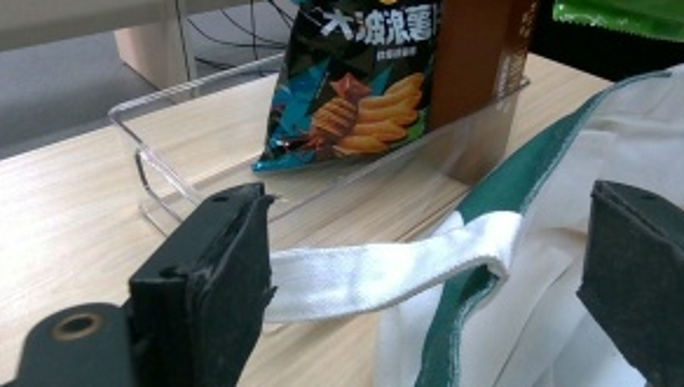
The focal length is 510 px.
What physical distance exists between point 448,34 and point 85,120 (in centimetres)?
166.0

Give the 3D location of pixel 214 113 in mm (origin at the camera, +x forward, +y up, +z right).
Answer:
(474, 73, -115)

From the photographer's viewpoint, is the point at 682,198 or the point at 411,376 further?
the point at 682,198

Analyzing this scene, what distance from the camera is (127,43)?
1.954 meters

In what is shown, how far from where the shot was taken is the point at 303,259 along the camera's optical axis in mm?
179

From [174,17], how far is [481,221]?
161.8cm

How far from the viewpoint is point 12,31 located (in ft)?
4.435

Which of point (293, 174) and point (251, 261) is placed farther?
point (293, 174)

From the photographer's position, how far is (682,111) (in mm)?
251

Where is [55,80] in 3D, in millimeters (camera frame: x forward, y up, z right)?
(1947, 414, -1044)

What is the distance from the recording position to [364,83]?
0.345 meters

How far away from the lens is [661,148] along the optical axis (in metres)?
0.266

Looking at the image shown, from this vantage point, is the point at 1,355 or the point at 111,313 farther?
the point at 1,355

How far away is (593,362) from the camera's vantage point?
0.858 ft

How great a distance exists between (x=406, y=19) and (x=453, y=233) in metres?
0.217

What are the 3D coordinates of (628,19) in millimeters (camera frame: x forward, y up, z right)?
(205, 74, 123)

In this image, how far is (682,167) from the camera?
27.3 centimetres

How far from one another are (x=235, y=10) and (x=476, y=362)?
6.703 feet

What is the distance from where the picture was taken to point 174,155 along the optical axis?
1.394ft

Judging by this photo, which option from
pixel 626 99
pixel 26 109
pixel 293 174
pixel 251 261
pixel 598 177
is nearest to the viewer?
pixel 251 261

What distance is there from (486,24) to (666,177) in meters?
0.144

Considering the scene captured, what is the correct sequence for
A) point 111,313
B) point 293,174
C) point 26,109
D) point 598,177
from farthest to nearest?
point 26,109, point 293,174, point 598,177, point 111,313

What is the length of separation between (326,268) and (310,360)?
0.117 meters
